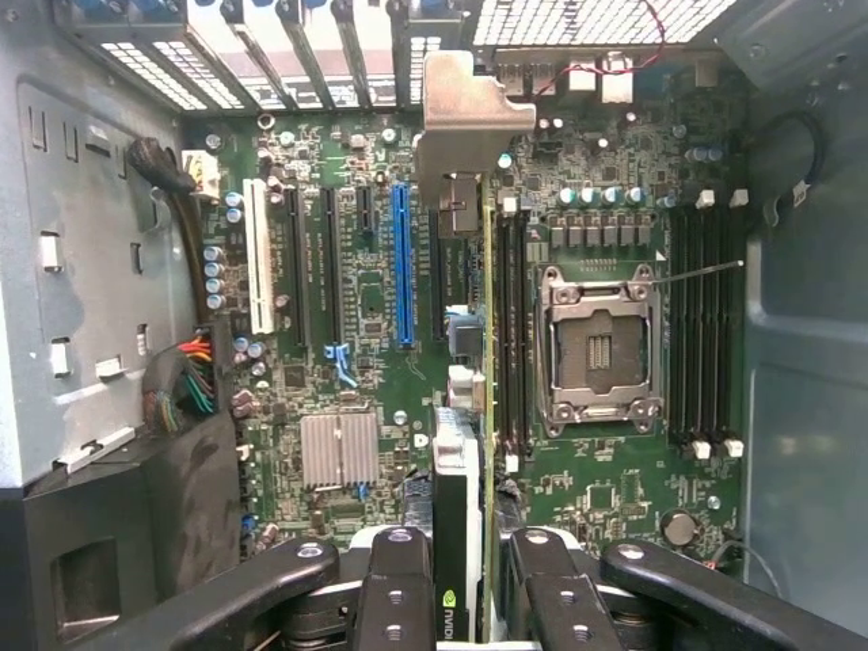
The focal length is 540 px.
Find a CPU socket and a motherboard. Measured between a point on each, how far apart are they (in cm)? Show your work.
CPU socket: pixel (598, 328), depth ≈ 31.8 cm
Motherboard: pixel (357, 308), depth ≈ 31.5 cm
Offset across the image ≈ 14.4 cm
Depth offset = 31.8 - 31.5 = 0.3 cm
Straight-line distance = √(offset across the image² + depth offset²) = √(14.4² + 0.3²) = 14.4 cm
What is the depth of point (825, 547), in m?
0.267
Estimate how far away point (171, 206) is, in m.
0.283
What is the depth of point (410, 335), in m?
0.310
